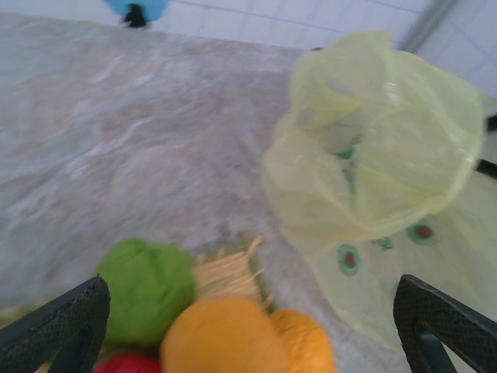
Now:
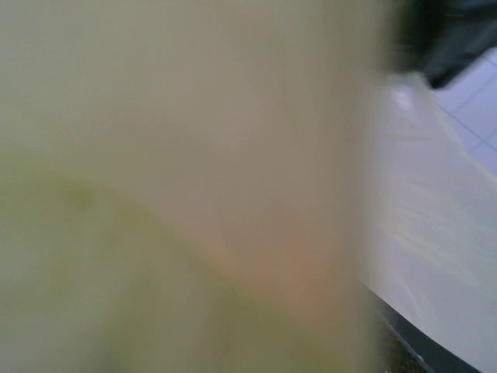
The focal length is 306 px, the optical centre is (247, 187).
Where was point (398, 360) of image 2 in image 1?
on the gripper
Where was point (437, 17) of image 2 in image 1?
moved
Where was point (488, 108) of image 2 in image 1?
out of view
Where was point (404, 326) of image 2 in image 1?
on the gripper
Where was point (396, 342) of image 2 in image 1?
on the gripper
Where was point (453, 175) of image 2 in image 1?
out of view
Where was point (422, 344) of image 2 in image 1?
on the gripper
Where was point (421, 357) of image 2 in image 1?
on the gripper
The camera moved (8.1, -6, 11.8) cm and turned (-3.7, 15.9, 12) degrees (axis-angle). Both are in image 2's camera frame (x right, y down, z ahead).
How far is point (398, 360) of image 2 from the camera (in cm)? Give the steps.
In image 1: it moves with the camera, so can't triangulate
Depth ~ 5.7 cm
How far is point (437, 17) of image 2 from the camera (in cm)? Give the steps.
In image 1: it moved, so can't triangulate
Depth ~ 10.9 cm
